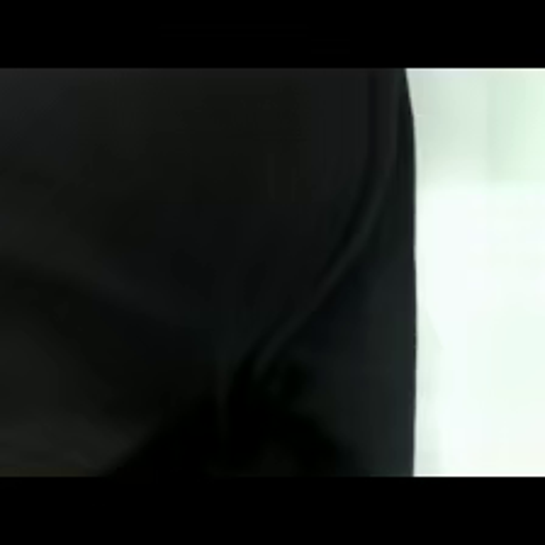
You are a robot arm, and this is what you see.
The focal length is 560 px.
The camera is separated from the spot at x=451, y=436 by 242 millimetres.
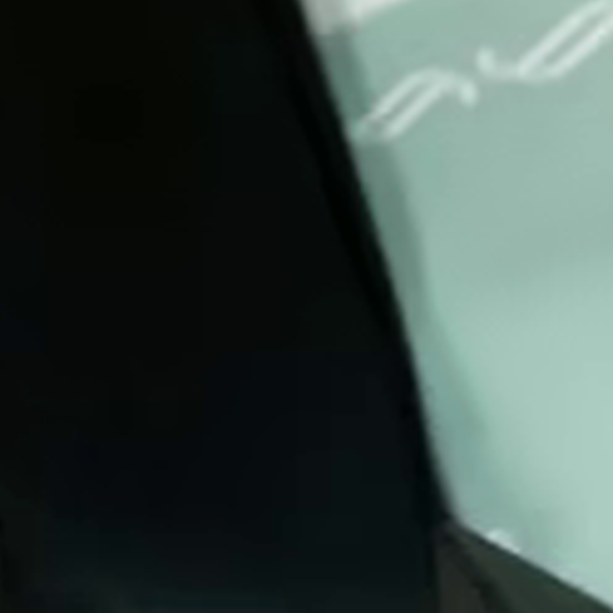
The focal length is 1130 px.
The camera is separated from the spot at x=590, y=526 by 258 millimetres.
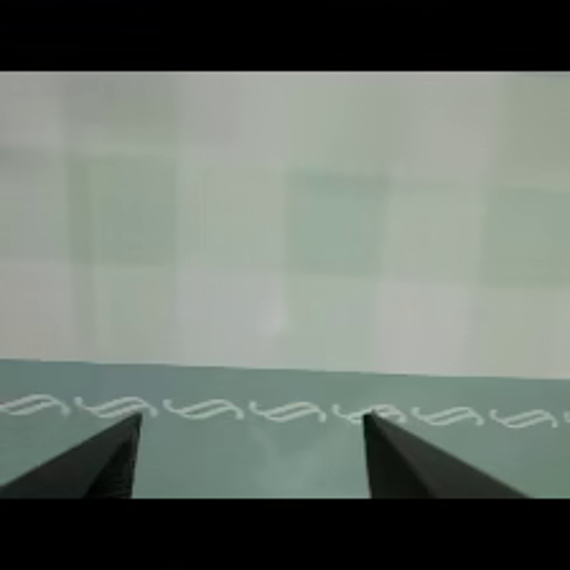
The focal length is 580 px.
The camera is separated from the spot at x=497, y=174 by 264 millimetres.
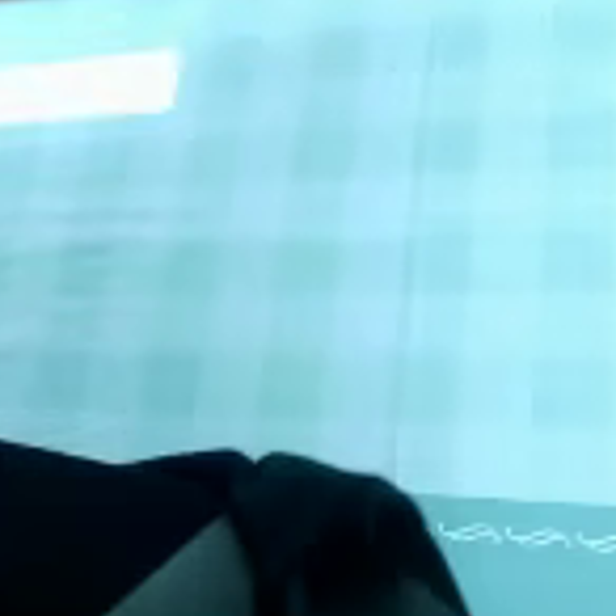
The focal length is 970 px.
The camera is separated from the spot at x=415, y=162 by 620 millimetres.
